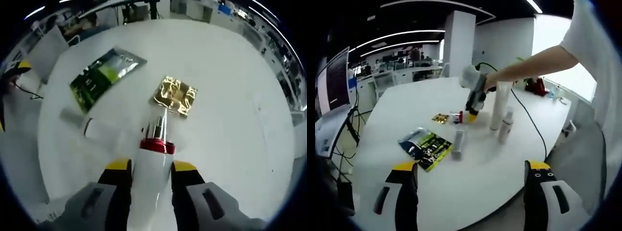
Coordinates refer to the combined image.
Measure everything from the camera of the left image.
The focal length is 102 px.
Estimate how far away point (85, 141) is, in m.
0.142
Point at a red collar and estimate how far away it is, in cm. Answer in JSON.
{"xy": [156, 145], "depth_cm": 9.5}
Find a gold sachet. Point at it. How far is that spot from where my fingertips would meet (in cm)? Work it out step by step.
Where the fingertips would meet: pixel (160, 158), depth: about 12.8 cm
Gold sachet: pixel (175, 96), depth: about 16.1 cm
Ahead = object depth - fingertip depth = 16.1 - 12.8 = 3.3 cm
Right of the fingertips: about 2.7 cm
Down from the fingertips: about -8.9 cm
Distance = sqrt(ahead^2 + right^2 + down^2) = sqrt(3.3^2 + 2.7^2 + (-8.9)^2) = 9.9 cm
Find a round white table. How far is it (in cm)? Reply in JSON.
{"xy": [230, 96], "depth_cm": 16.0}
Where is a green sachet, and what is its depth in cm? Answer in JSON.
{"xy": [103, 72], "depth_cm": 18.4}
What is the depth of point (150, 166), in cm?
8.6
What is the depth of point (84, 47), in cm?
24.5
